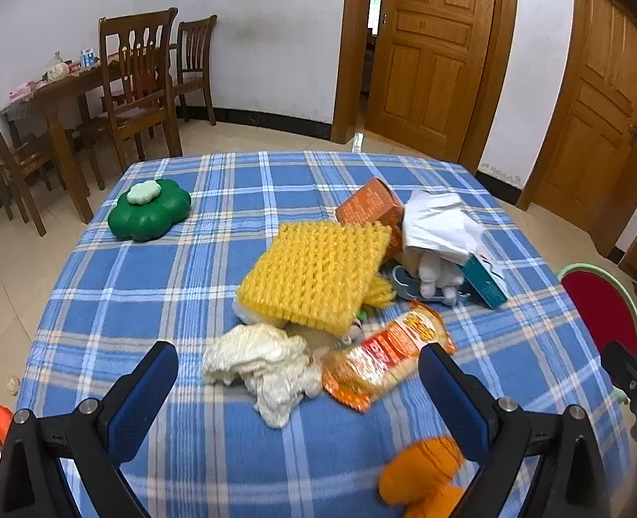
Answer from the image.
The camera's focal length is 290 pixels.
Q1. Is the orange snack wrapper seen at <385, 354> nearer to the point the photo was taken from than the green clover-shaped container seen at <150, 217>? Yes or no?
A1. yes

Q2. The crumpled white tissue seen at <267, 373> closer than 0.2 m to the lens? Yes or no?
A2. yes

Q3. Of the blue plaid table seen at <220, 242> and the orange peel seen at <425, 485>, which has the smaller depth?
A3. the orange peel

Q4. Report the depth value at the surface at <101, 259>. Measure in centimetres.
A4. 23 cm

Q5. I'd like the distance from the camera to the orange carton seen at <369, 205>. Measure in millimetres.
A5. 216 mm

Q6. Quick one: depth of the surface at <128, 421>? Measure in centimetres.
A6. 6 cm

